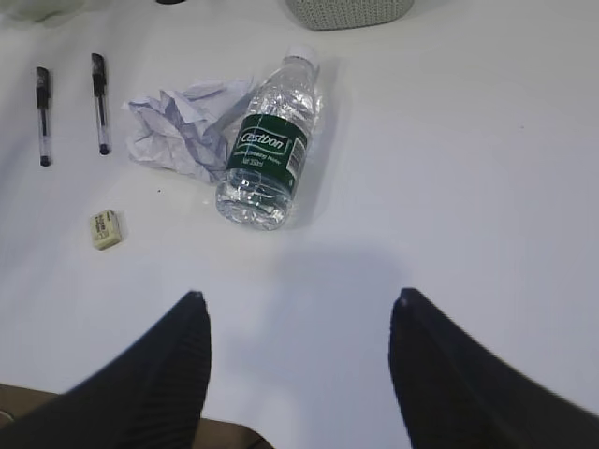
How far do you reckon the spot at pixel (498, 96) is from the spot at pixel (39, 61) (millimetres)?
535 mm
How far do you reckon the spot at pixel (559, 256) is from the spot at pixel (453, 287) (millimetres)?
77 mm
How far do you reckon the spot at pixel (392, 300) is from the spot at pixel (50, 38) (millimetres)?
544 mm
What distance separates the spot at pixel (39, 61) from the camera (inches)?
22.7 in
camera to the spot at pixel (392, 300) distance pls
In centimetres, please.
34.6 cm
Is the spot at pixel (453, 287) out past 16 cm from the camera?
yes
